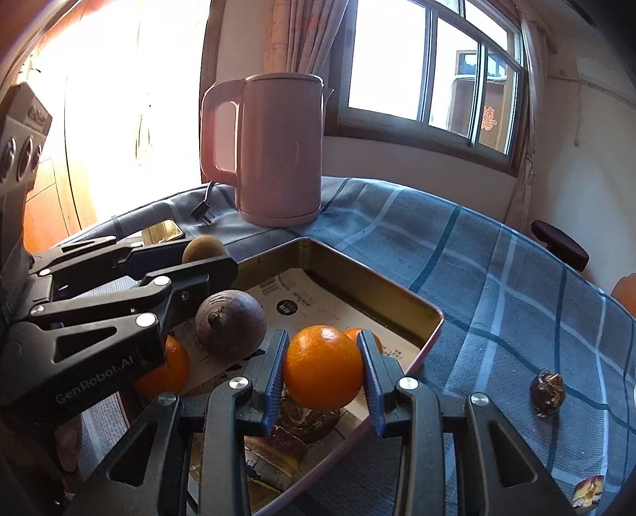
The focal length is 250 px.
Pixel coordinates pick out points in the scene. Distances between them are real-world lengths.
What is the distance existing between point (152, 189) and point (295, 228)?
41.94 inches

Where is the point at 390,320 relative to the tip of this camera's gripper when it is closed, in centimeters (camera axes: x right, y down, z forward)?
(5.9, 0.4, 7.2)

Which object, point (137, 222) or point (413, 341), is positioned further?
point (137, 222)

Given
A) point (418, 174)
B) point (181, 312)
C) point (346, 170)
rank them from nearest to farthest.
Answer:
point (181, 312), point (346, 170), point (418, 174)

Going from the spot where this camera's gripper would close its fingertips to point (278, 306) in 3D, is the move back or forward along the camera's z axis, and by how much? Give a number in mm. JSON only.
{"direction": "forward", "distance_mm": 85}

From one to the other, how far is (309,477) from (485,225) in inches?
14.85

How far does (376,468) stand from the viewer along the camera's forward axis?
0.354ft

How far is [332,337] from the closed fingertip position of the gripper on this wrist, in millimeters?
31

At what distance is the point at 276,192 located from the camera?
0.332 m

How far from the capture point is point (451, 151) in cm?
121.9

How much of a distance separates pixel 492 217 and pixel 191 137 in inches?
87.54

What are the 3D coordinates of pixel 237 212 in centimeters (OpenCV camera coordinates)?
(-14.1, -10.2, 38.8)

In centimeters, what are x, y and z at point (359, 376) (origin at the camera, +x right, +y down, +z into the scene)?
(1.6, 4.2, 9.3)

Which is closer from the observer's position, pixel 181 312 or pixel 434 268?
pixel 181 312

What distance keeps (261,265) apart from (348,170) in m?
1.057

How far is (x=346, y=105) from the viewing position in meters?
0.942

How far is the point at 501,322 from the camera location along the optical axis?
205 millimetres

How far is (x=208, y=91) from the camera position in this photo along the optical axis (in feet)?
0.810

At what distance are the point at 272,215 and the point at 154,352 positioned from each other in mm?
304

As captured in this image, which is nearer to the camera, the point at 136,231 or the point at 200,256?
the point at 200,256

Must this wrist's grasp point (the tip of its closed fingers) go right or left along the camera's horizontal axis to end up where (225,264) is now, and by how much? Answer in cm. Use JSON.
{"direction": "left", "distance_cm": 5.1}

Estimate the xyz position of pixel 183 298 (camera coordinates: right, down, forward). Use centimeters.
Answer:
(-6.2, 1.1, 9.8)

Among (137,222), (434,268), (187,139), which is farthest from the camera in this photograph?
(187,139)

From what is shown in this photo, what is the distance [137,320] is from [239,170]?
1.057 ft

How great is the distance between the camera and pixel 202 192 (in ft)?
1.279

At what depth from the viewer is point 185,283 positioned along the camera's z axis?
10.0 centimetres

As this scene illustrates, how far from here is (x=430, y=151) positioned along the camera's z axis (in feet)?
3.879
